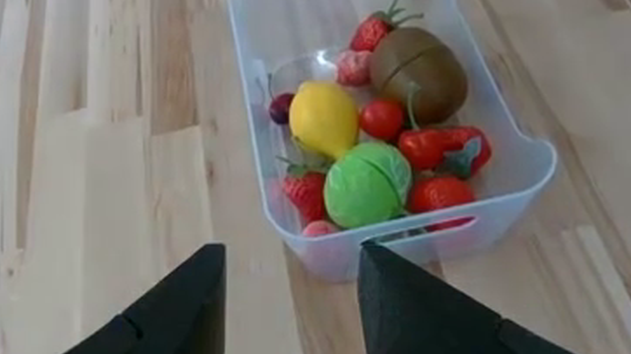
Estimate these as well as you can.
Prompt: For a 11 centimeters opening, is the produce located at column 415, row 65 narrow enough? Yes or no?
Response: yes

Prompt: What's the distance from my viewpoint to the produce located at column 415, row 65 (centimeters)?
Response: 33.1 centimeters

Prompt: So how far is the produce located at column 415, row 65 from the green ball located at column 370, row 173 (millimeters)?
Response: 77 millimeters

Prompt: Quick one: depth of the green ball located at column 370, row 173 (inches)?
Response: 11.9 inches

